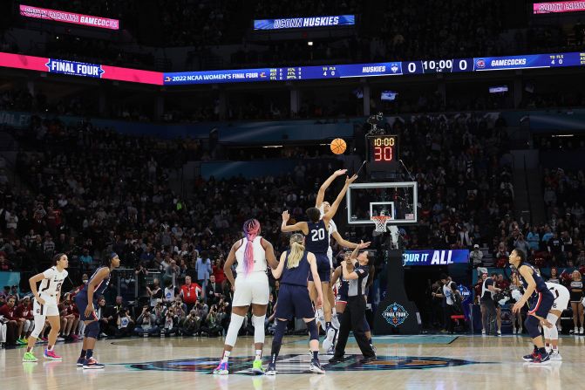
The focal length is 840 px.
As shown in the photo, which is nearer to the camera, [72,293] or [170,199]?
[72,293]

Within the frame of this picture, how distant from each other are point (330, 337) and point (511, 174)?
82.2 feet

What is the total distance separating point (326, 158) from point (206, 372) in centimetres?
2906

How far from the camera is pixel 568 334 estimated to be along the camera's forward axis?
999 inches

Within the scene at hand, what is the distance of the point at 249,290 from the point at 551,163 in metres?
32.1

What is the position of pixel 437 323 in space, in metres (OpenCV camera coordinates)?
(4.74, 4.20, 27.55)

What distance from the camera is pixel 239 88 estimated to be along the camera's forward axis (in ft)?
156

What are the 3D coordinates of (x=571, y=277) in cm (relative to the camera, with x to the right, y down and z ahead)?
(858, 255, 2584)

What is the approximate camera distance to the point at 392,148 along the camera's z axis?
23.6 metres

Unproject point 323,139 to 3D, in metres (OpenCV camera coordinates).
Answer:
(1.63, -2.97, 44.78)

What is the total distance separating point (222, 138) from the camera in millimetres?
45750

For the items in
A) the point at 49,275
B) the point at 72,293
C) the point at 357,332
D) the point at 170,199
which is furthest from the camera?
the point at 170,199

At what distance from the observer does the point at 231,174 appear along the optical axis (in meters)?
43.3

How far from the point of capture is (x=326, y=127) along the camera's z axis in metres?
44.7

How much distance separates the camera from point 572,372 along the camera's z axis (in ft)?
43.7

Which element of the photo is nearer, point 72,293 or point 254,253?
point 254,253

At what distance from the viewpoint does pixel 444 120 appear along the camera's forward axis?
137ft

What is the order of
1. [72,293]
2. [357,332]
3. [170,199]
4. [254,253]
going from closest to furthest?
[254,253] → [357,332] → [72,293] → [170,199]

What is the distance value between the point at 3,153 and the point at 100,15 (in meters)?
12.3

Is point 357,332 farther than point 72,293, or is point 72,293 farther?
point 72,293

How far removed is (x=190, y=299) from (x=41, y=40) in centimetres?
2260

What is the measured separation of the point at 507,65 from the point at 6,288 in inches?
1151

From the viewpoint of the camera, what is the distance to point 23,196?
111 feet
